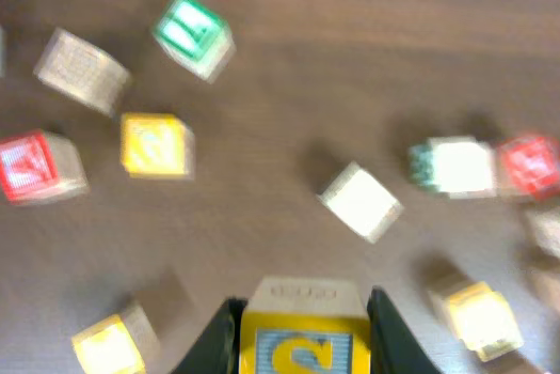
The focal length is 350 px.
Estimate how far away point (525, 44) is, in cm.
24.7
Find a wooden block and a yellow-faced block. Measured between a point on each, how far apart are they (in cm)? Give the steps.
Wooden block: at (304, 332), depth ≈ 7.1 cm
Yellow-faced block: at (158, 139), depth ≈ 19.7 cm
Offset across the image ≈ 10.0 cm
Depth offset = 19.7 − 7.1 = 12.6 cm
Straight-line distance = √(offset across the image² + depth offset²) = √(10.0² + 12.6²) = 16.1 cm
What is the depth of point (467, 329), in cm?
21.2
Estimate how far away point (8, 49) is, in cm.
22.2
